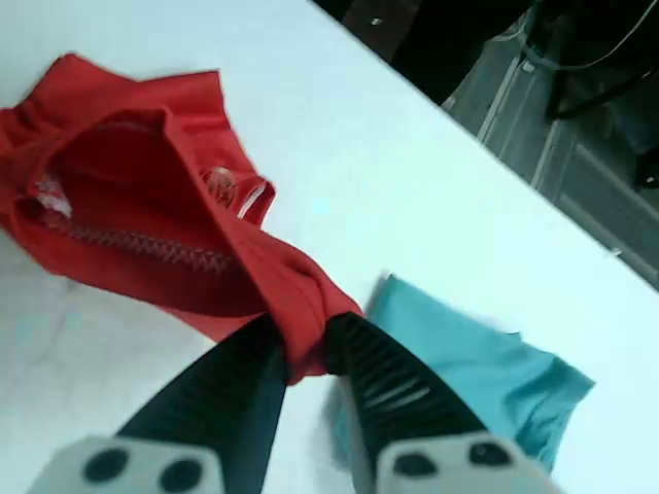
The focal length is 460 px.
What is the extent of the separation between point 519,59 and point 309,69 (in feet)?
4.85

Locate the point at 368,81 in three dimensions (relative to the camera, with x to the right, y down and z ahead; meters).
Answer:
(0.024, -0.141, 0.395)

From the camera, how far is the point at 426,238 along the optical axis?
0.38 meters

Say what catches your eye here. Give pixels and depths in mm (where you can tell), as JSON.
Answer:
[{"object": "red shirt", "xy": [144, 226]}, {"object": "teal shirt", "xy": [463, 359], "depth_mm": 337}]

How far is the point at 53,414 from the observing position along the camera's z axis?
0.824ft

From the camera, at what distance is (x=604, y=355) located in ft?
1.35

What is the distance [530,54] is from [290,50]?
1.53m

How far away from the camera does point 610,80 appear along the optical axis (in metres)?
1.56

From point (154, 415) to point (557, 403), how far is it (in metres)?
0.33

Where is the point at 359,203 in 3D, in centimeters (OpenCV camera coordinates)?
(1.5, -3.4, 36.0)

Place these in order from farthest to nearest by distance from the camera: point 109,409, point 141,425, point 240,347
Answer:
point 109,409
point 240,347
point 141,425

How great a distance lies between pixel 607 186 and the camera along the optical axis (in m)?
1.57

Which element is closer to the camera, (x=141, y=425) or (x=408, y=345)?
(x=141, y=425)

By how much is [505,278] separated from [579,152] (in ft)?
4.59

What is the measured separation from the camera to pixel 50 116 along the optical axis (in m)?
0.29

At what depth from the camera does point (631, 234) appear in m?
1.55

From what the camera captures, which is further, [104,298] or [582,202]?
[582,202]

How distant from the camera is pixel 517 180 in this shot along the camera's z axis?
0.43m
